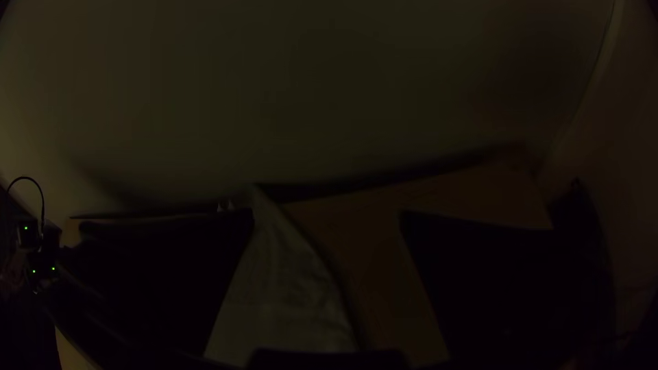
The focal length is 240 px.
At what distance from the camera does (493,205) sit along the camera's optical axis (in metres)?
0.247

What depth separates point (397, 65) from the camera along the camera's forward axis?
0.201m

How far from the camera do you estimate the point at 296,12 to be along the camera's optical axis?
0.153 meters

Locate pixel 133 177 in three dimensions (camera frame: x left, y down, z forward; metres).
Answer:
(0.302, 0.032, 0.273)

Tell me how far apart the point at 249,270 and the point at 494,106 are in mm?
384

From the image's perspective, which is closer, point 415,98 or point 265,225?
point 415,98

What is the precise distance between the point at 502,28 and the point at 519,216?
0.764 feet

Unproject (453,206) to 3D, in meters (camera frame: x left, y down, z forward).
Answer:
(-0.157, 0.063, 0.260)

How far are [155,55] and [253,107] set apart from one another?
111 millimetres

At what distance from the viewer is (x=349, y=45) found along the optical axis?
0.594ft

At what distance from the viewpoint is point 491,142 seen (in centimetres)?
31.5

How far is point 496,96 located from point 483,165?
10.1 cm

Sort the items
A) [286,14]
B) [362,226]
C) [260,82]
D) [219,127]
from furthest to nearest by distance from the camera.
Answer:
[362,226], [219,127], [260,82], [286,14]

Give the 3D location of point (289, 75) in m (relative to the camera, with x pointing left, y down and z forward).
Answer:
(0.033, -0.071, 0.196)

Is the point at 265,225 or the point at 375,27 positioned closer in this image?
the point at 375,27

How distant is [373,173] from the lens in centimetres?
33.1

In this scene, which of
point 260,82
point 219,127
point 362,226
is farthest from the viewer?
point 362,226

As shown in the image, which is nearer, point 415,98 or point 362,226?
point 415,98

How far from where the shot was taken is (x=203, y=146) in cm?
24.8

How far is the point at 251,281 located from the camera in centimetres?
24.6

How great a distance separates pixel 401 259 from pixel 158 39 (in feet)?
1.065

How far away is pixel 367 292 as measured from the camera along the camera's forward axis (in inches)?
8.73

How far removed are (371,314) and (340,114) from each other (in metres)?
0.216
